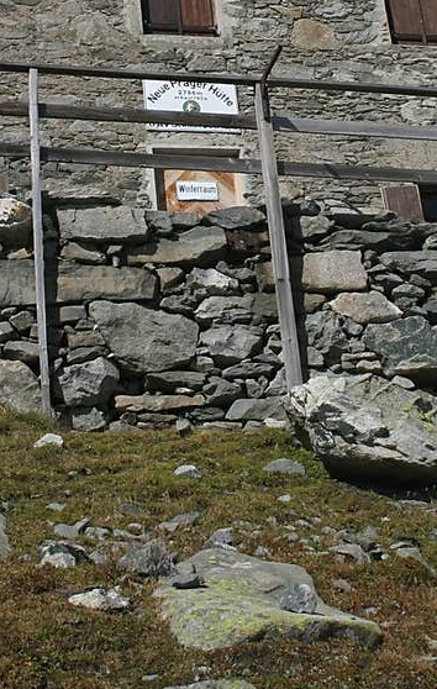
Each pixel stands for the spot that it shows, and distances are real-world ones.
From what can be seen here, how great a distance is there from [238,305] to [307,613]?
5.35 m

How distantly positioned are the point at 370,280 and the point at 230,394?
6.29ft

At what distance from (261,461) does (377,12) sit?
1036 centimetres

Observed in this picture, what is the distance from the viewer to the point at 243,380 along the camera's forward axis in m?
12.3

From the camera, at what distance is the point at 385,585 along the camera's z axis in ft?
27.2

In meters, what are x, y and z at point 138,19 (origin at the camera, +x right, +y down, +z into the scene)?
(-1.13, -4.60, 18.27)

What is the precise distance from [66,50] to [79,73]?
5.33 metres

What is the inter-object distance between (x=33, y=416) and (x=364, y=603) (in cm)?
425

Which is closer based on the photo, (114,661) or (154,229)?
(114,661)

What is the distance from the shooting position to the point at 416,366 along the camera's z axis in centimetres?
1244

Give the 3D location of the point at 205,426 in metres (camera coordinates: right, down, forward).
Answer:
(-0.12, 0.72, 11.93)

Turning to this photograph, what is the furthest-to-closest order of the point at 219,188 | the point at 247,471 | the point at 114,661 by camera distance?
the point at 219,188, the point at 247,471, the point at 114,661

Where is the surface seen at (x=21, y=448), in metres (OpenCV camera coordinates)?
(-1.56, 0.81, 10.57)

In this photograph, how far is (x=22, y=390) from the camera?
11705 millimetres

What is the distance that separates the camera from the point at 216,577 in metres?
8.04

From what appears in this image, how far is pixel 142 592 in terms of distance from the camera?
7.85m

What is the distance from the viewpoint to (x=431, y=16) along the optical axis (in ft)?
63.7

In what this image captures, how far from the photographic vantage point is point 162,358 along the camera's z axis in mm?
12172

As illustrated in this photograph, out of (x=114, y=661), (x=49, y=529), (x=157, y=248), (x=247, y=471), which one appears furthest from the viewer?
(x=157, y=248)

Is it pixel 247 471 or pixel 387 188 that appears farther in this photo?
pixel 387 188

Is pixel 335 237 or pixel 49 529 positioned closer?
pixel 49 529

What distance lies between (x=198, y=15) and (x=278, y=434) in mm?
9052

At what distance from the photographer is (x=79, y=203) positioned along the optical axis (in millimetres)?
12758
